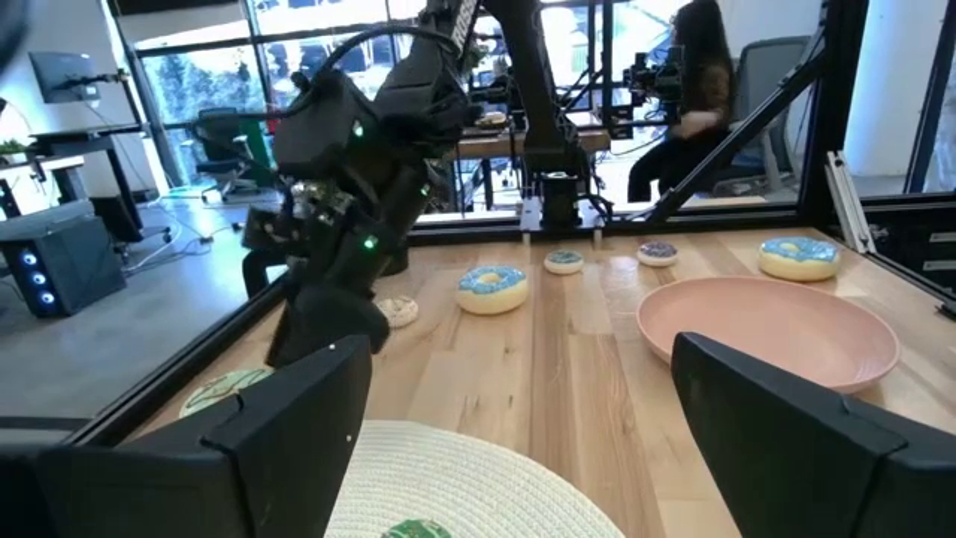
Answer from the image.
Prompt: With respect to the pink plate at 784,322, is the small cream donut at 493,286 on the right or the left as seen in the photo?
Response: Left.

Prompt: Would the gripper fingertips overshoot the pink plate at 784,322 given a forward move of 500 millimeters? Answer yes or no.
Response: Yes.

